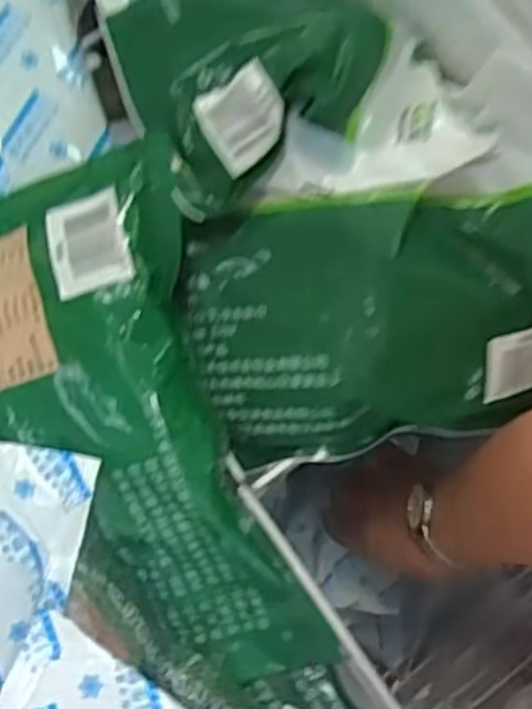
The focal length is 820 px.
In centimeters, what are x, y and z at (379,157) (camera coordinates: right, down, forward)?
(5.3, -9.3, 38.3)

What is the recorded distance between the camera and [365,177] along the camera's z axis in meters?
0.377

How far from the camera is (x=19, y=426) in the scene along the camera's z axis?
37.6cm

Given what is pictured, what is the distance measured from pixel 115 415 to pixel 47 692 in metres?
0.113

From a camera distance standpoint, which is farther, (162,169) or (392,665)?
(392,665)

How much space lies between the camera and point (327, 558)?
2.196ft

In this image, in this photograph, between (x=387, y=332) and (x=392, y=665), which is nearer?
(x=387, y=332)

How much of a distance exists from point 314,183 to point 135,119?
0.289ft

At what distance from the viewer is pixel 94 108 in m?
0.418

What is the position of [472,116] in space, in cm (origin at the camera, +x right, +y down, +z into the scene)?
(9.9, -11.4, 38.9)

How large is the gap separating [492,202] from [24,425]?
0.788 feet

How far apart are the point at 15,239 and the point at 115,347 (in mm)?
70

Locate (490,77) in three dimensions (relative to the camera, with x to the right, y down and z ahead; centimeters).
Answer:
(10.0, -12.4, 36.3)

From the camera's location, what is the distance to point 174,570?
395mm

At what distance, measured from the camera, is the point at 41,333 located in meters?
0.364

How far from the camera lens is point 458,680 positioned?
2.096 ft

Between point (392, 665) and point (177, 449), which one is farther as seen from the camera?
point (392, 665)

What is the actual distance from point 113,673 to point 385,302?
19.1 centimetres

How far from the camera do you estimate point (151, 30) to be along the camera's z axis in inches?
15.48

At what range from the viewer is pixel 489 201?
15.13 inches

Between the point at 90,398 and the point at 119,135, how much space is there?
5.61 inches
